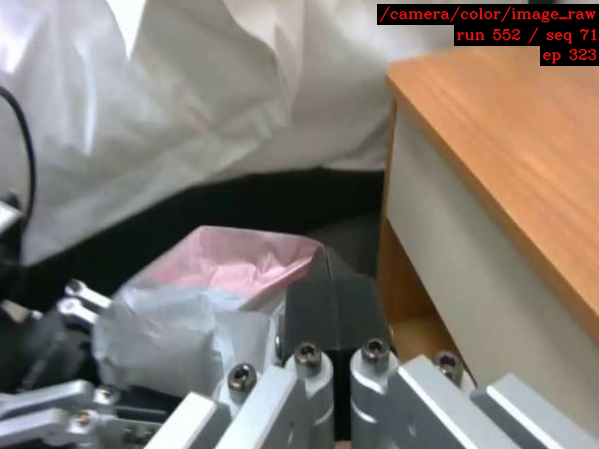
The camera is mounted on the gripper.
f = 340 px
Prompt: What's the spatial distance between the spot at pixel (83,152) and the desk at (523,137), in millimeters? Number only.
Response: 421

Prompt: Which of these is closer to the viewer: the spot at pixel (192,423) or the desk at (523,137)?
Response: spot at pixel (192,423)

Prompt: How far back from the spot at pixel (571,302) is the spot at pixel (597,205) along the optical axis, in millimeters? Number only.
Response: 33

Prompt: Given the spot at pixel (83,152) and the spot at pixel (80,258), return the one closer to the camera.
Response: spot at pixel (83,152)

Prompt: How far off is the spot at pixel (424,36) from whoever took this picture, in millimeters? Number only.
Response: 447

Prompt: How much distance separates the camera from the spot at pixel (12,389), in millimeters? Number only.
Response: 161

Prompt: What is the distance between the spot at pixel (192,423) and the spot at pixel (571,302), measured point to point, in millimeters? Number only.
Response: 214

